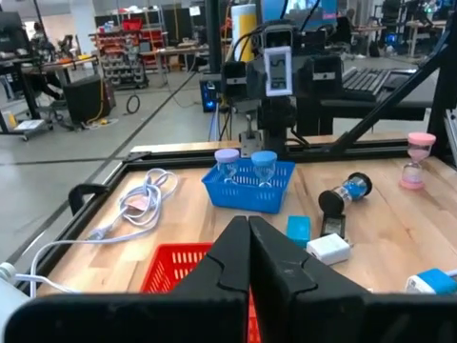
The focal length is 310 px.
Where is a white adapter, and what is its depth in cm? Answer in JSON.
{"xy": [327, 248], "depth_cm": 41.9}
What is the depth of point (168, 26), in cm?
486.8
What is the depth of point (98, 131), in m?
3.864
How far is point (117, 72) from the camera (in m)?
5.041
